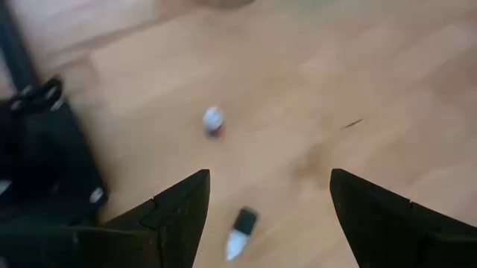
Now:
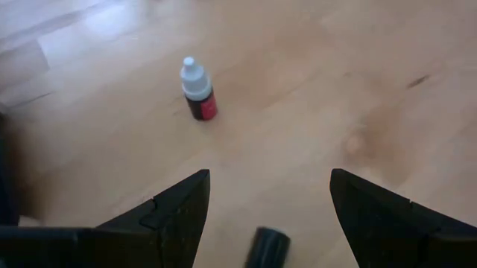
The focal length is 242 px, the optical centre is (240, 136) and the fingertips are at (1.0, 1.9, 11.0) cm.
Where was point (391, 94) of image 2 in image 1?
[333, 132]
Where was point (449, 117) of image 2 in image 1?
[363, 152]
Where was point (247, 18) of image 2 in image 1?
[249, 59]
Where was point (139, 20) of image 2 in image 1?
[169, 48]
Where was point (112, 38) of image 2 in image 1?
[149, 61]
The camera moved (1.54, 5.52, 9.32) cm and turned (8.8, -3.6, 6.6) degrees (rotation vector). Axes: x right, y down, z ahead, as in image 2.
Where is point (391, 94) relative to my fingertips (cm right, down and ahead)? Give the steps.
Same point in image 1: (333, 132)
Lens distortion: small
Corrected for the turn = (333, 132) rotated by (-8.8, 3.6, -6.6) degrees = (353, 158)
Parallax in y = 158 − 94 = 64 px
Pixels from centre = 158 − 136 = 22 px
Depth = (focal length × move down − pixels from centre × move ahead) ÷ parallax = (242 × 5.52 − 22 × 9.32) ÷ 64 = (1335.84 − 205.04) ÷ 64 = 1130.8 ÷ 64 = 17.7 cm
Right of the camera = (x − centre x) × depth ÷ focal length = (391 − 240) × 17.7 ÷ 242 = 11.0 cm
Down from the camera = (y − centre y) × depth ÷ focal length = (94 − 136) × 17.7 ÷ 242 = -3.1 cm
Offset = (right, down, depth) − fingertips = (11.0, -3.1, 17.7) − (1.0, 1.9, 11.0) = (10.0, -5.0, 6.7) cm
If I closed now, would that point be between the fingertips? no
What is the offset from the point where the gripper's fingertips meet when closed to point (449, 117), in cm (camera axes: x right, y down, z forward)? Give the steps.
Same point in image 1: (363, 152)
Lens distortion: small
Corrected for the turn = (363, 152) rotated by (-8.8, 3.6, -6.6) degrees = (389, 175)
Parallax in x = 389 − 449 = -60 px
Pixels from centre = 389 − 240 = 149 px
Depth = (focal length × move right − pixels from centre × move ahead) ÷ parallax = (242 × 1.54 − 149 × 9.32) ÷ (-60) = (372.68 − 1388.68) ÷ (-60) = -1016 ÷ (-60) = 16.9 cm
Right of the camera ≈ 14.8 cm
Down from the camera ≈ -1.4 cm
Offset = (right, down, depth) − fingertips = (14.8, -1.4, 16.9) − (1.0, 1.9, 11.0) = (13.8, -3.3, 5.9) cm
If I closed now, would that point be between the fingertips? no
